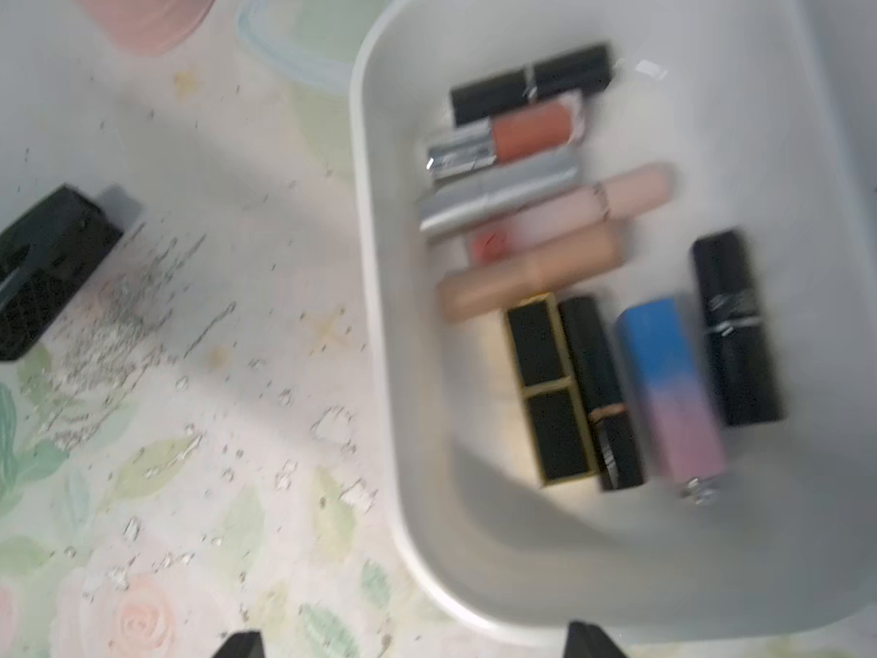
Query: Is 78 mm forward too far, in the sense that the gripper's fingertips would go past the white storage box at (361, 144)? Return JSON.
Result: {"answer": false}
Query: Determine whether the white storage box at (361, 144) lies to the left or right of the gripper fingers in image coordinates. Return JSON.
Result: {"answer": "left"}
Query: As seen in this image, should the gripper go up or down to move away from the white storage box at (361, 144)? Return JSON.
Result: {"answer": "down"}
